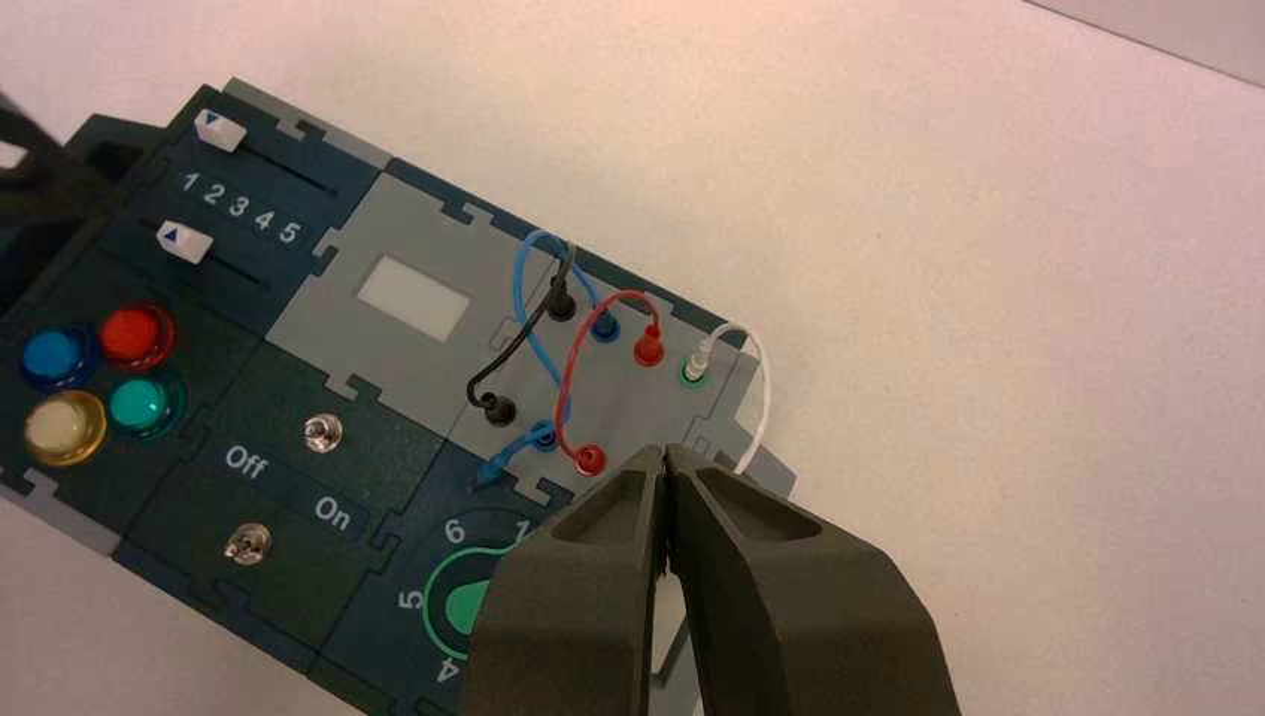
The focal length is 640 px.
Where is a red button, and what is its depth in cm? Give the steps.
Position in the image: (137, 328)
Endpoints: (137, 306), (137, 370)
Apparent size = 370 - 306 = 64 px
Actual size: about 2.9 cm
Distance from the camera = focal length * actual size / apparent size = 640 * 2.9 / 64 = 29.0 cm
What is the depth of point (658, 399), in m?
0.29
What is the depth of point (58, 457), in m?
0.27
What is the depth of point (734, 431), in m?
0.29
